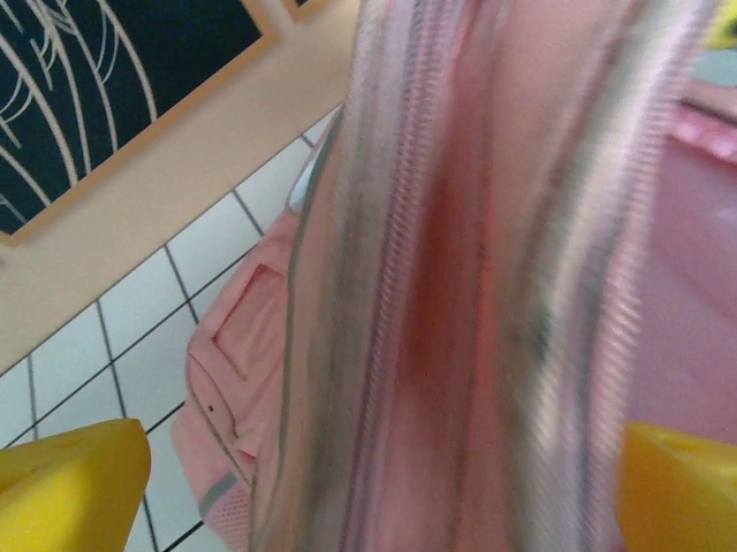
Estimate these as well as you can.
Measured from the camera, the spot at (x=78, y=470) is 7.2 centimetres away.
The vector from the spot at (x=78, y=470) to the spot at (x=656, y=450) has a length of 9.6 centimetres.
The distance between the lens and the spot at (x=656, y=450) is 7.8 centimetres.
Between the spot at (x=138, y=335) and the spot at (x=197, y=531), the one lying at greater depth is the spot at (x=138, y=335).
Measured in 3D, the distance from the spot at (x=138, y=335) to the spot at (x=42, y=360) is 13.8 centimetres.
